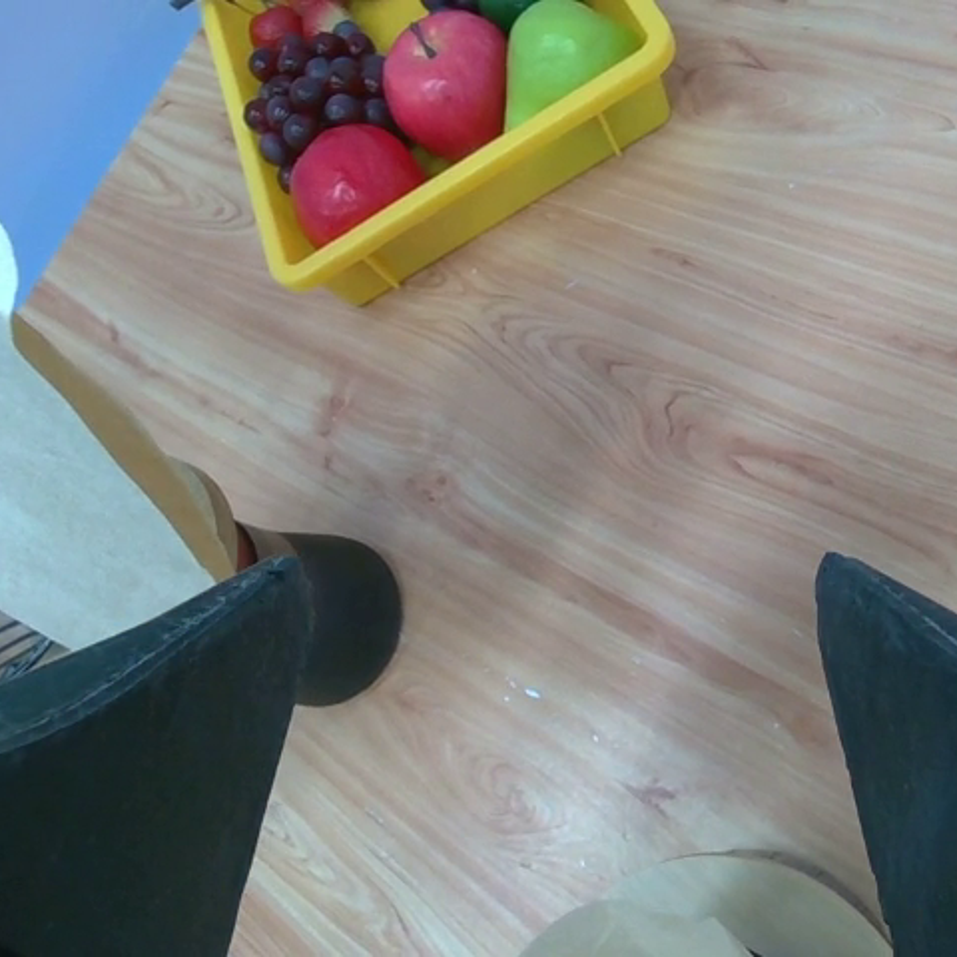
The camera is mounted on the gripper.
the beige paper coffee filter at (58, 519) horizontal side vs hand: left
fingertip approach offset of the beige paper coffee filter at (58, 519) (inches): 0.4
